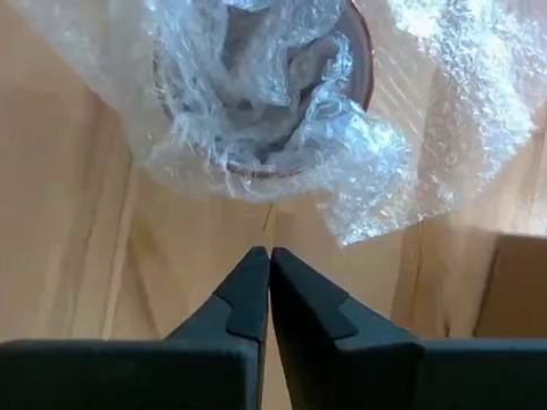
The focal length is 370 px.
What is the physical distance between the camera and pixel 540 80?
0.801 ft

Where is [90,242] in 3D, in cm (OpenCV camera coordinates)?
(-10.9, 2.2, 21.0)

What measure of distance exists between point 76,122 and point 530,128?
0.917 ft

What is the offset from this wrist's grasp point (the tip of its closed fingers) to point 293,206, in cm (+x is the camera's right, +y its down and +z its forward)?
(1.0, -1.8, 11.8)

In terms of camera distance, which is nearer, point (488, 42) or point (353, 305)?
point (353, 305)

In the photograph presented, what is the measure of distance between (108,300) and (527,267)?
267 mm

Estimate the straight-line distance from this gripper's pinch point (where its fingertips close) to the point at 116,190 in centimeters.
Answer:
14.0

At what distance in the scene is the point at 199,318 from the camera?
0.063m

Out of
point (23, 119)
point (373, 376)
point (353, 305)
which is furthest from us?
point (23, 119)

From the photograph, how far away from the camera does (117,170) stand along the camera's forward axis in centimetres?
20.9

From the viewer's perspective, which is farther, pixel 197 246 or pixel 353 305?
pixel 197 246

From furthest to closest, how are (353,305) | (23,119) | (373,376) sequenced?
(23,119)
(353,305)
(373,376)

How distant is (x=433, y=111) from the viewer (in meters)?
0.235

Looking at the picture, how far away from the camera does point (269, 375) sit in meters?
0.236

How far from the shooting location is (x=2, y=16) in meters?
0.191

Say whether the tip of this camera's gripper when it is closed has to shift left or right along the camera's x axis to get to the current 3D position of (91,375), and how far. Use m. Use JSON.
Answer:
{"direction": "left", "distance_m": 0.019}

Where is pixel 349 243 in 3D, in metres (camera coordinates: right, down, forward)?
(0.046, 0.024, 0.233)

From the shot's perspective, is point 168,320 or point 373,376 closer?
point 373,376

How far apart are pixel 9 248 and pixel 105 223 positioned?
5.8 centimetres

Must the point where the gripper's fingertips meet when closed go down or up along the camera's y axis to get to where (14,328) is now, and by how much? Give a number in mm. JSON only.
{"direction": "down", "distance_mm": 55}

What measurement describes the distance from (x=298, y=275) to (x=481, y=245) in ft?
0.686

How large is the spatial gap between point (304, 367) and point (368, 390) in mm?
28

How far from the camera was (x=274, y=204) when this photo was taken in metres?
0.225

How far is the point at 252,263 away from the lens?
90 millimetres

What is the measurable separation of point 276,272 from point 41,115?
0.607 ft

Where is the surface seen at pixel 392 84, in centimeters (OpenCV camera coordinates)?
(7.2, -7.3, 23.1)

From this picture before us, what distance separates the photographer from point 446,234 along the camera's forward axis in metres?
0.244
